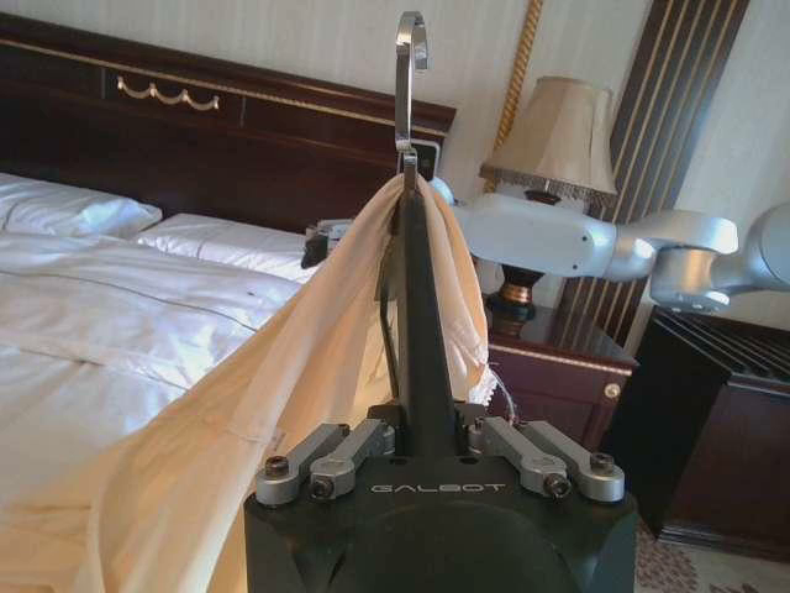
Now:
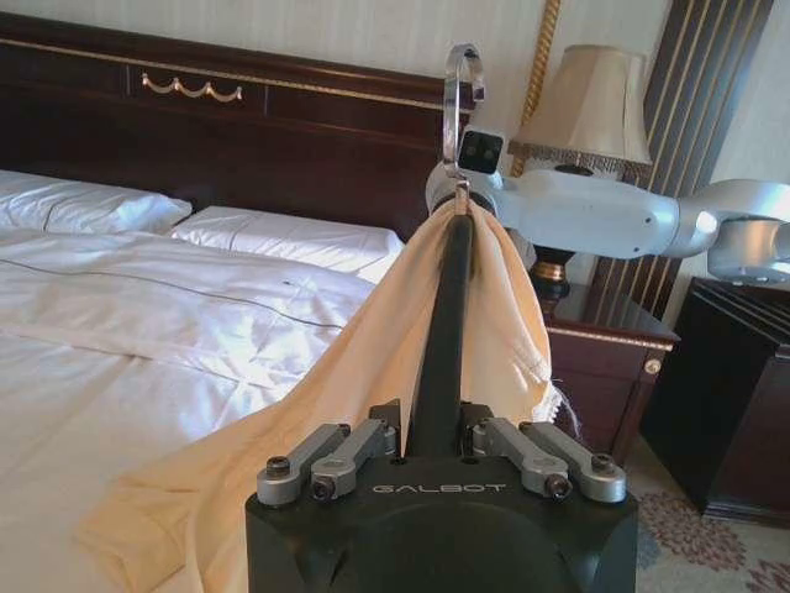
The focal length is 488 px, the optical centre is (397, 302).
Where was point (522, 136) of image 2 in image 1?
[494, 160]
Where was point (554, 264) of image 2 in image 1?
[521, 287]
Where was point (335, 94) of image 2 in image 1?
[312, 109]
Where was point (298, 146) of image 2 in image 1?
[273, 158]
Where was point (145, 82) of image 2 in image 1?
[120, 85]
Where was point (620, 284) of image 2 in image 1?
[585, 309]
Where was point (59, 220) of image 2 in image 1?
[21, 220]
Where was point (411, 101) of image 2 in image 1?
[387, 121]
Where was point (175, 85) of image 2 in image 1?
[152, 91]
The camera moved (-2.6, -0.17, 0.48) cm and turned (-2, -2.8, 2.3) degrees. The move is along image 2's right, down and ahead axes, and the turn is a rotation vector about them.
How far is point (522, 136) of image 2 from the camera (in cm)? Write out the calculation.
Match in image 1: (494, 160)
Lens distortion: small
With the camera's turn undone = (494, 160) rotated by (2, 2.8, -2.3) degrees = (514, 135)
Shift in x = 514 - 522 = -8 px, too small to triangulate
Depth ≈ 146.3 cm
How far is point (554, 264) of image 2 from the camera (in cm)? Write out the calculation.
Match in image 1: (521, 287)
Lens distortion: small
With the camera's turn undone = (521, 287) rotated by (2, 2.8, -2.3) degrees = (546, 264)
Shift in x = 546 - 554 = -8 px, too small to triangulate
Depth ≈ 158.3 cm
